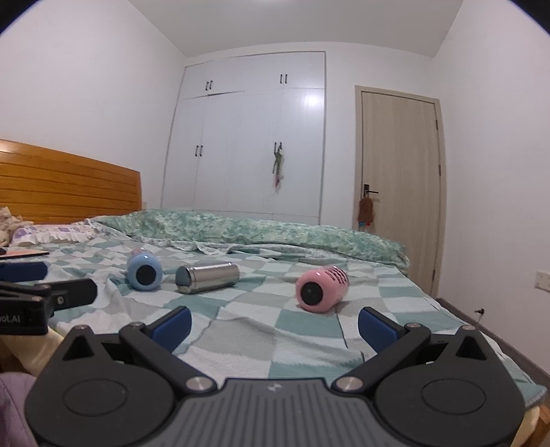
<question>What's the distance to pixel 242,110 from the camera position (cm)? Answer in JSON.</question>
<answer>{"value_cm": 237.8}</answer>
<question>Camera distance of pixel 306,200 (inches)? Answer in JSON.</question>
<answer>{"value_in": 90.7}</answer>
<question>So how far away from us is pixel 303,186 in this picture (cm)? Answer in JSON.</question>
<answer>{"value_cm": 230.1}</answer>
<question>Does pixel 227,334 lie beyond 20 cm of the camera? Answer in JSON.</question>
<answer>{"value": true}</answer>
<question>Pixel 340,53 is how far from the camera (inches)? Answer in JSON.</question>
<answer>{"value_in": 83.5}</answer>
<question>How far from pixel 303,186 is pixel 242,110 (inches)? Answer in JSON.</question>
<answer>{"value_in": 41.8}</answer>
